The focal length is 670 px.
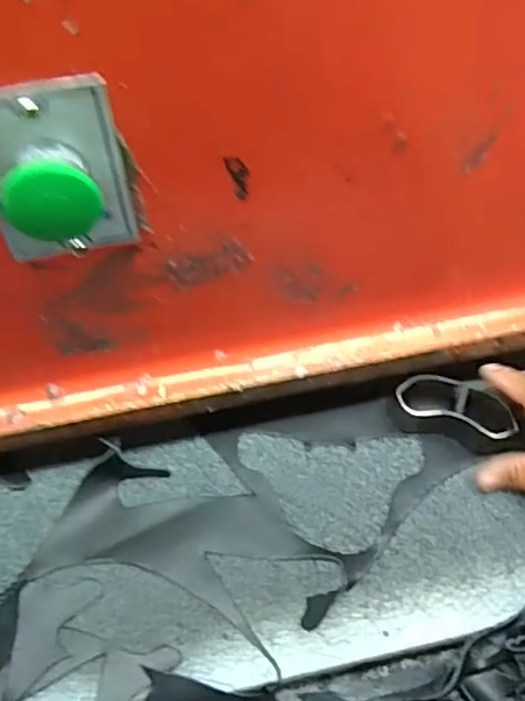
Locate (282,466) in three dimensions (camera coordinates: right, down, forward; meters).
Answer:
(0.014, 0.082, 0.474)

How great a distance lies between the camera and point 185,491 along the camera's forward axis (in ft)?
1.519

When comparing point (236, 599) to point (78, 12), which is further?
point (236, 599)

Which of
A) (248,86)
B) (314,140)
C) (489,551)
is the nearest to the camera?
(248,86)

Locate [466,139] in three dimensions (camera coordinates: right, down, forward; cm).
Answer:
(9.7, -10.0, 32.1)

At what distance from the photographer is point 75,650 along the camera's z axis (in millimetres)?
409

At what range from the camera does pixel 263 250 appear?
360 mm

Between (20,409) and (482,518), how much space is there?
31.4 cm

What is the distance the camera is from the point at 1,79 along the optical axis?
0.805 feet

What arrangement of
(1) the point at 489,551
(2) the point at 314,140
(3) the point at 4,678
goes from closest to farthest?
(2) the point at 314,140, (3) the point at 4,678, (1) the point at 489,551

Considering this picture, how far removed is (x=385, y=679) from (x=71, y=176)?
36.2 centimetres

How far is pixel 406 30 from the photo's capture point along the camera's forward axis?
270 mm

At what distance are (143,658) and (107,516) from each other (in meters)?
0.095

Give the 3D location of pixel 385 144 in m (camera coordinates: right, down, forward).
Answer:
(0.058, -0.097, 0.317)

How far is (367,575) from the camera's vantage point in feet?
1.425

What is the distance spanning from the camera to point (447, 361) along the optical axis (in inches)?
17.88

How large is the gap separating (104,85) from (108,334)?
0.164m

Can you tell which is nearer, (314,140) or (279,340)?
(314,140)

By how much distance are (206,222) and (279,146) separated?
5.4 centimetres

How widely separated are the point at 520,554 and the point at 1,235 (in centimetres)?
37.1

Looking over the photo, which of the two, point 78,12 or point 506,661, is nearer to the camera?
point 78,12

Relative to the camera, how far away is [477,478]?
1.506ft

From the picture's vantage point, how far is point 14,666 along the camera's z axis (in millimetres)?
399
